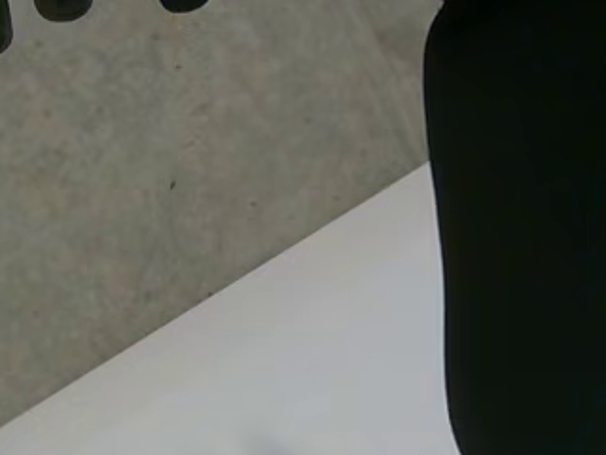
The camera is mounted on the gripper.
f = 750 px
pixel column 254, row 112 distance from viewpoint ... 64.2 centimeters
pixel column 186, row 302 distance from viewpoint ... 63.7 centimeters
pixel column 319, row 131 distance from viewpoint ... 66.2 centimeters
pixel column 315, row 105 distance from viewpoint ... 65.8 centimeters
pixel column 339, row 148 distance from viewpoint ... 66.9 centimeters
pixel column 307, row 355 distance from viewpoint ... 41.2 centimeters
